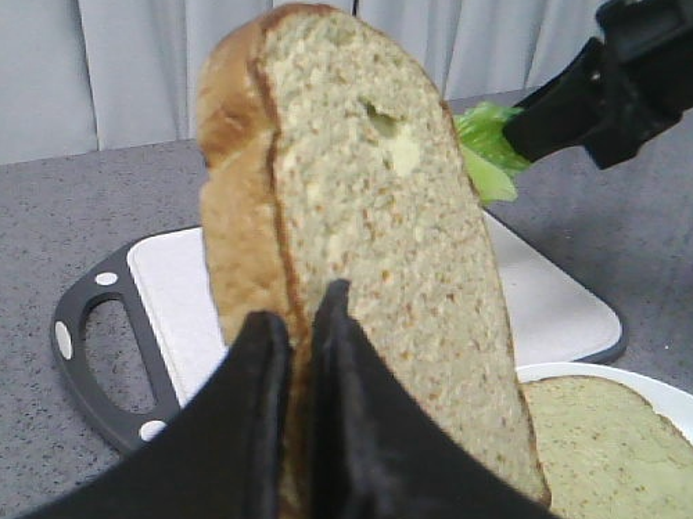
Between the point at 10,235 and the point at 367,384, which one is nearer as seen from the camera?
the point at 367,384

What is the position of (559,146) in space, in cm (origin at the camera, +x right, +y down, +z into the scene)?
(12.9, -7.0, 42.0)

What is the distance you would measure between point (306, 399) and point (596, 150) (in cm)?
28.8

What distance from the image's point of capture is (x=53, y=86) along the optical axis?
23.89 inches

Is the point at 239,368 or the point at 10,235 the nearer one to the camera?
the point at 239,368

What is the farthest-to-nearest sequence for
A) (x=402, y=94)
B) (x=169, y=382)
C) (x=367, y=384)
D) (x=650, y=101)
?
(x=169, y=382) → (x=650, y=101) → (x=402, y=94) → (x=367, y=384)

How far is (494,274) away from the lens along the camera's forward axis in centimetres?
21.8

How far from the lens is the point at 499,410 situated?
0.20 meters

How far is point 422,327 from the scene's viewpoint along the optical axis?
0.551ft

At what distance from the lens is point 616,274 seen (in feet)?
1.78

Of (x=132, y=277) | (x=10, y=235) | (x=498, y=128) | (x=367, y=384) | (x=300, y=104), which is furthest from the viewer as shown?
(x=10, y=235)

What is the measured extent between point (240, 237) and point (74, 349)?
1.042 feet

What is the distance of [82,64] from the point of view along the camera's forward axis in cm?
60.8

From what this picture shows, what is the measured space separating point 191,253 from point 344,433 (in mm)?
446

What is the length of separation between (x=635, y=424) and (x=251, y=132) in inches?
12.42

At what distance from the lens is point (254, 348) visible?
0.339 feet

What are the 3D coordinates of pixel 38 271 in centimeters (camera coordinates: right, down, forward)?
(-22.7, 0.9, 49.3)

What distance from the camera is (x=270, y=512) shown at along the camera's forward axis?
68 mm

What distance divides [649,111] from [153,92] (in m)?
0.46

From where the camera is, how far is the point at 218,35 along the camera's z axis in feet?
2.17

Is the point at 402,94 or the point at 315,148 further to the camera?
the point at 402,94

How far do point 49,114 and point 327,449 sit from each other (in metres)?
0.61

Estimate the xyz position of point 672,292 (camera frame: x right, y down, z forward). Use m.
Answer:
(0.242, 0.024, 0.527)
